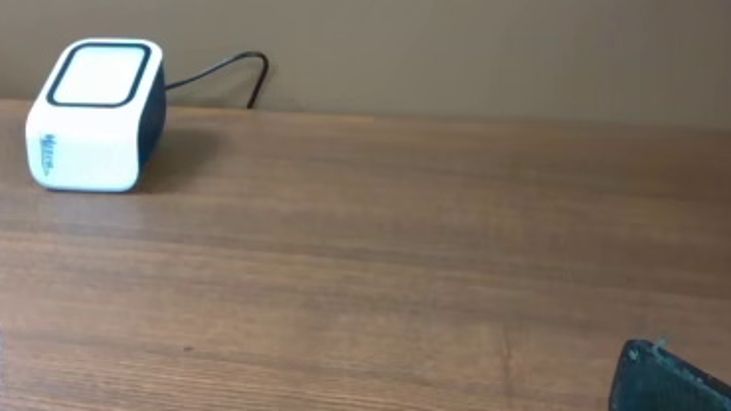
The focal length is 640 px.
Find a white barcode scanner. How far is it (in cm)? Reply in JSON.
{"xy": [97, 113], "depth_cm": 48.5}
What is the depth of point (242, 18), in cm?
60.3
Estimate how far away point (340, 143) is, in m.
0.571
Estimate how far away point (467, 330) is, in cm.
36.1
